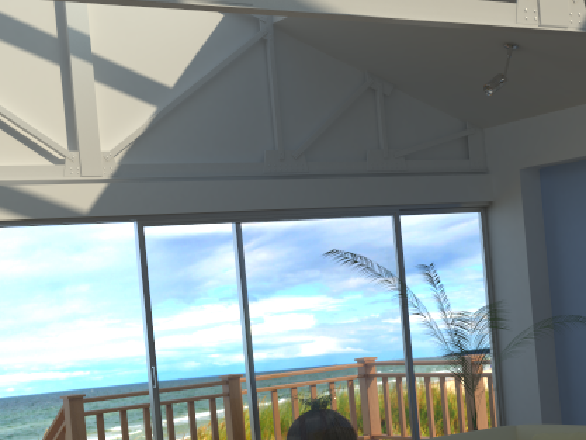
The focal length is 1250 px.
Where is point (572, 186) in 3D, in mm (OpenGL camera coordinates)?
(2016, 243, -8936)

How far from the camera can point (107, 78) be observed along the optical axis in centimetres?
785

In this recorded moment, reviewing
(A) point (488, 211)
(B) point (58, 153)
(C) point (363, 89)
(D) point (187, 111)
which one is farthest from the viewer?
(A) point (488, 211)

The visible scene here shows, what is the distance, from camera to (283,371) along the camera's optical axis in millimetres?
8274

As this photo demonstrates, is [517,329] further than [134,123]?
Yes

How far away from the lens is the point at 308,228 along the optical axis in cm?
851

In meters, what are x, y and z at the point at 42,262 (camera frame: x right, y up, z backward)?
(-2.80, -0.48, -14.15)

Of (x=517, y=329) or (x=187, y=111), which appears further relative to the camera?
(x=517, y=329)

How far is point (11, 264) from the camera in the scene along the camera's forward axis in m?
14.0

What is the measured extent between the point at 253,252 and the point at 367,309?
39.1 inches

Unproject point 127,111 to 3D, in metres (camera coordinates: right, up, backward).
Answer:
(-1.03, 0.67, -7.90)

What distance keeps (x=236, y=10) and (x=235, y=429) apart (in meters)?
4.79

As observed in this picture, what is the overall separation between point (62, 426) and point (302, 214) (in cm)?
278

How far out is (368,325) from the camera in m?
8.69

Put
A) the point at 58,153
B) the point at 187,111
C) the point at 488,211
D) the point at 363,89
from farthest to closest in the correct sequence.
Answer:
1. the point at 488,211
2. the point at 363,89
3. the point at 187,111
4. the point at 58,153

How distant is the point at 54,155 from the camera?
300 inches

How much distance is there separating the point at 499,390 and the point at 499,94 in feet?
7.36

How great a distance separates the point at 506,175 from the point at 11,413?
7064 millimetres

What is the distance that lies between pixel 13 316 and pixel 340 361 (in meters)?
6.45

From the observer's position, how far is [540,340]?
906cm

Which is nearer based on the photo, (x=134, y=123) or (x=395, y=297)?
(x=134, y=123)

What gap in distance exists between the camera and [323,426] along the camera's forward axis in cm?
840

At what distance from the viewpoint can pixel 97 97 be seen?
307 inches
